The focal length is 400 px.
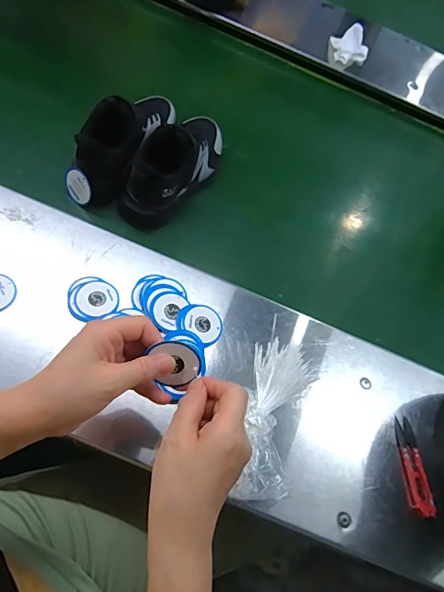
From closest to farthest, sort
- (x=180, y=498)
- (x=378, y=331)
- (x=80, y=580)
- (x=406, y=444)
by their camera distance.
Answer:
(x=180, y=498) < (x=80, y=580) < (x=406, y=444) < (x=378, y=331)

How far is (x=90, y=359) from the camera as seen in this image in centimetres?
29.5

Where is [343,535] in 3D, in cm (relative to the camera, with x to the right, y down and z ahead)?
(12.1, 23.8, 39.8)

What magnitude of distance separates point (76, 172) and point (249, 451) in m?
0.412

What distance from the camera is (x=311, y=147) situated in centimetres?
71.7

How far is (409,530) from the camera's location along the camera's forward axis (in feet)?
1.377

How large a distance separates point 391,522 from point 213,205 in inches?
17.82

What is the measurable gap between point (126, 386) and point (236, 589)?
27.61 inches

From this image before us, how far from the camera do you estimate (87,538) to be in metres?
0.424

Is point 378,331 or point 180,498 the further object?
point 378,331

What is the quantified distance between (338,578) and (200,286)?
0.712m

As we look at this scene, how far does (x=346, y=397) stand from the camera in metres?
0.471

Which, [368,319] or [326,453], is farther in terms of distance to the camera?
[368,319]

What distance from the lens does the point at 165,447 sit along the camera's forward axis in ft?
0.940

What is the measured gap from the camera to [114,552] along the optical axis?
43.1 cm

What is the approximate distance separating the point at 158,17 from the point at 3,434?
81.0cm

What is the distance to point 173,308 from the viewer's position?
466 mm

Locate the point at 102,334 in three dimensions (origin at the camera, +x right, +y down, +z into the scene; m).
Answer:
(-0.092, 0.029, 0.308)

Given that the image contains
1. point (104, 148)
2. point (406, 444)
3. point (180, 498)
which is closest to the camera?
point (180, 498)

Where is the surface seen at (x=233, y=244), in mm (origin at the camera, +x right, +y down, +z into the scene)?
(17, -75, 579)

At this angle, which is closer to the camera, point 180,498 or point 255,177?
point 180,498

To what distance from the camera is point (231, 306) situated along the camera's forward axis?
1.622 feet

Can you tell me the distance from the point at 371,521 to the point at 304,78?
2.557 ft
